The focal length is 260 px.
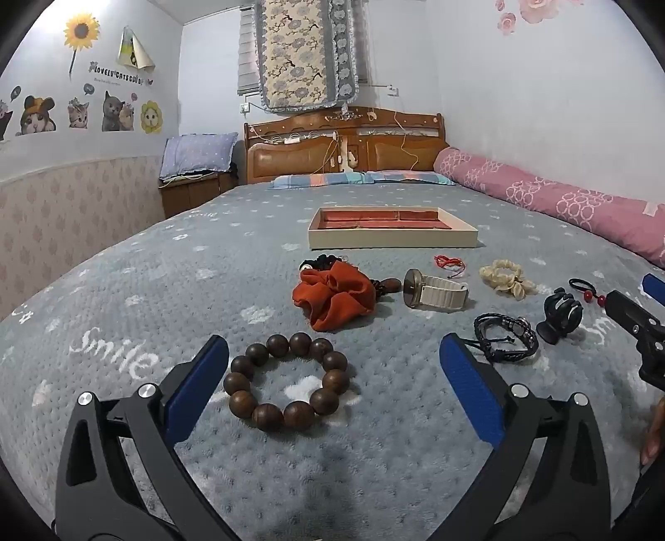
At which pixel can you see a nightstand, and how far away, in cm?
(191, 192), 179.3 cm

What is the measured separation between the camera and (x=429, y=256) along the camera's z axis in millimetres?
417

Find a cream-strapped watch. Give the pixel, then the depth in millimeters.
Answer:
(437, 289), 255 millimeters

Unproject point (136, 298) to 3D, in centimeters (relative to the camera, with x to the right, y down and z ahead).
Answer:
(-28.6, 4.8, 29.3)

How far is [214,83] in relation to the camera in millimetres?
1809

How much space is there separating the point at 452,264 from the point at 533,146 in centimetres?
126.0

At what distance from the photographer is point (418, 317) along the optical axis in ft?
0.839

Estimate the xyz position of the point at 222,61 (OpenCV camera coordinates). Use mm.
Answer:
(-1057, -1953, 1721)

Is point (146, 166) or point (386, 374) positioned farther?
point (146, 166)

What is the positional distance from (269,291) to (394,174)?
1608 millimetres

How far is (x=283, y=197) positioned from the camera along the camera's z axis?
47.82 inches

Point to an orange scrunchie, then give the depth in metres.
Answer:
(333,298), 0.252 metres

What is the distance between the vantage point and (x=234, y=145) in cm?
190.5

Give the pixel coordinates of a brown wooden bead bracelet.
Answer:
(288,381)

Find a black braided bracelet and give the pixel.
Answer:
(505,337)

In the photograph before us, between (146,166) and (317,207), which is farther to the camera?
(146,166)

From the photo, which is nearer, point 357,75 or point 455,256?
point 455,256

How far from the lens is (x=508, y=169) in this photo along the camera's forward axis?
1157 mm

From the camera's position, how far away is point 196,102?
1.865 metres

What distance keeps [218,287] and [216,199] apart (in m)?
1.217

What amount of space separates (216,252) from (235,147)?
1.969 metres

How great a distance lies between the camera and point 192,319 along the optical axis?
25.5 cm
